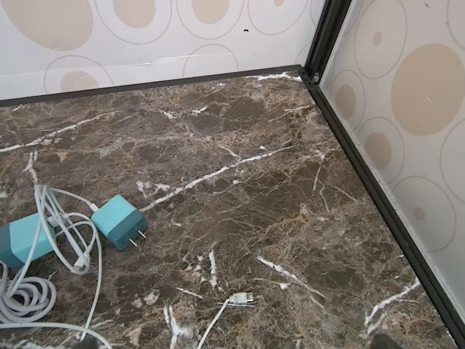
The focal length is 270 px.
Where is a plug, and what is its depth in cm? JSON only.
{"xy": [119, 221], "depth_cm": 30.1}
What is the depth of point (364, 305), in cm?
30.4
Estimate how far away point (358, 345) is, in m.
0.283
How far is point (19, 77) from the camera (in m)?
0.424
